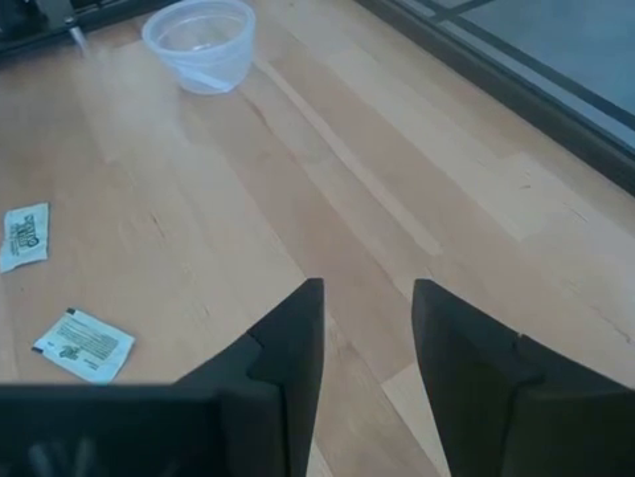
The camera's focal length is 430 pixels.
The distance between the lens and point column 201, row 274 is 31 cm.
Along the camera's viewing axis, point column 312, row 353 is 8 cm out.
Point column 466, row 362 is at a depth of 8 cm.
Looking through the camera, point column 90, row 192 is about 37 cm away.
